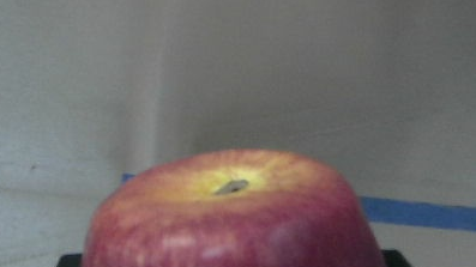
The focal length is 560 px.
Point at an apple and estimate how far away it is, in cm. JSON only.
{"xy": [229, 254], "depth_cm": 12.0}
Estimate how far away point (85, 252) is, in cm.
13.9
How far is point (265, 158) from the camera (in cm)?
16.7
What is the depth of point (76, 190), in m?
0.211
